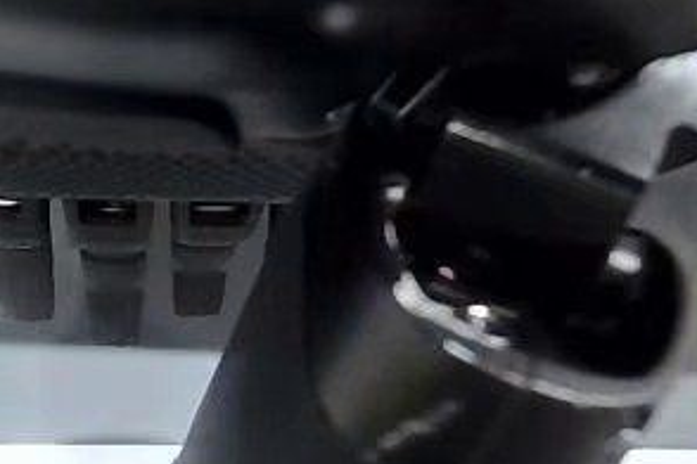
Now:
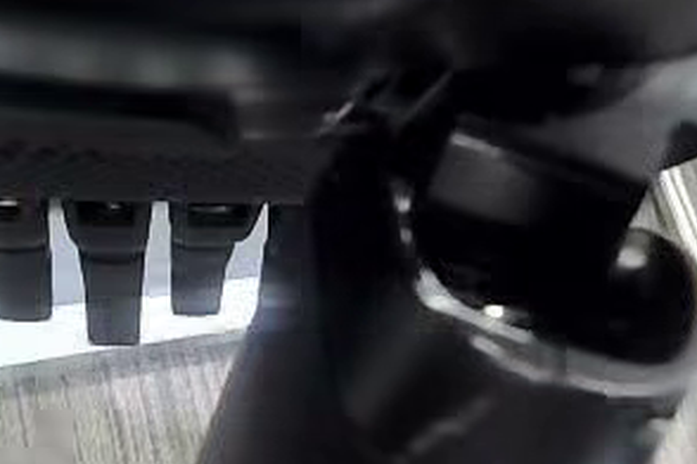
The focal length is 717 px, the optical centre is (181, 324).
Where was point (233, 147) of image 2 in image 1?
on the gripper
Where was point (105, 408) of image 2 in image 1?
out of view
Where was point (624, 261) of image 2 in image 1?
on the gripper
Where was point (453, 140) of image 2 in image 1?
on the gripper
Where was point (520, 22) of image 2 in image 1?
on the gripper
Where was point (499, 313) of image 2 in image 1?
on the gripper
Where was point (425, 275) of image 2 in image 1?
on the gripper
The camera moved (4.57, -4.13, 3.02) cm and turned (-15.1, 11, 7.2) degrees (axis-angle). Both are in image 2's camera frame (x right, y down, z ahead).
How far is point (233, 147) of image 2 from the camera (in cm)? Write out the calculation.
In image 1: it moves with the camera, so can't triangulate
Estimated depth ≈ 6.6 cm
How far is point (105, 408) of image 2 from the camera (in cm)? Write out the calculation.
In image 1: out of view, so can't triangulate
Estimated depth ≈ 59.4 cm
